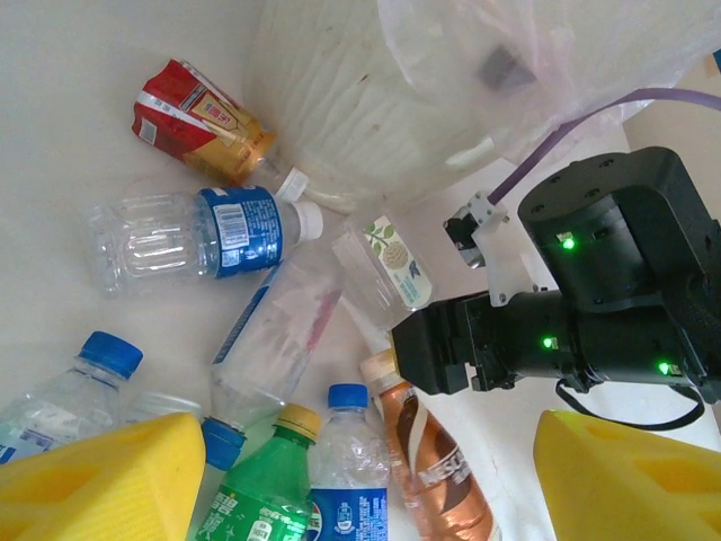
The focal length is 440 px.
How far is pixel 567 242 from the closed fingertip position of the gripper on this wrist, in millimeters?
153

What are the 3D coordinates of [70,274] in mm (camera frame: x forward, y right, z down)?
(293, -194, 3)

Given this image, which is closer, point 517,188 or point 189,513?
point 189,513

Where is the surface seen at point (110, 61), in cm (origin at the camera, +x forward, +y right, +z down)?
(35.0, -20.0, -16.6)

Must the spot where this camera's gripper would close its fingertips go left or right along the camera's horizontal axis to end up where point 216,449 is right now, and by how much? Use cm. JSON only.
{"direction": "left", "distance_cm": 9.0}

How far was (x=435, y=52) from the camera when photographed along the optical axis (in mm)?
210

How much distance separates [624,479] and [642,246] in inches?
6.37

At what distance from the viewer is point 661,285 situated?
19.6cm

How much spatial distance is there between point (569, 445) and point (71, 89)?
395mm

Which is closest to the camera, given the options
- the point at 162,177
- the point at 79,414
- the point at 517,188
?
the point at 79,414

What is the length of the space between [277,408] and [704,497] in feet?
0.856

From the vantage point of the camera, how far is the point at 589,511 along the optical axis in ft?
0.239

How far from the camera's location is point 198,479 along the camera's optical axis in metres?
0.094

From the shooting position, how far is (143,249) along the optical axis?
0.889 ft

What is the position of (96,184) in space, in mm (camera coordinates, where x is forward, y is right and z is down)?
(318, -192, -62)

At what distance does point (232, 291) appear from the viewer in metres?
0.341

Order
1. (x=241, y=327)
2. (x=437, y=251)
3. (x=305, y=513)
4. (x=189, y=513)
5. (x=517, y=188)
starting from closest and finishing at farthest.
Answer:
(x=189, y=513)
(x=305, y=513)
(x=241, y=327)
(x=437, y=251)
(x=517, y=188)

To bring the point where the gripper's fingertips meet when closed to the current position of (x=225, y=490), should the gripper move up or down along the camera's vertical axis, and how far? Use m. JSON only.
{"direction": "down", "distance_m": 0.098}

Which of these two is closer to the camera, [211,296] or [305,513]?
[305,513]

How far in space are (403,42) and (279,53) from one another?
5.19 inches

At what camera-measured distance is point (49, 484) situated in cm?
7.0

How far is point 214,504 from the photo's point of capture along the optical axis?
26.5 cm

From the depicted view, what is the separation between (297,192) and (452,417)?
0.246 metres

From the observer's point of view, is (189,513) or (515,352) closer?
(189,513)

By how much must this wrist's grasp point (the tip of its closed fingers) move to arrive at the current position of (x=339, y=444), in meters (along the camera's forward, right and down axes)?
(0.211, -0.016, 0.085)

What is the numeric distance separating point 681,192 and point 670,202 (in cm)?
1.3

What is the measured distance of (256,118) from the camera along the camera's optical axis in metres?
0.373
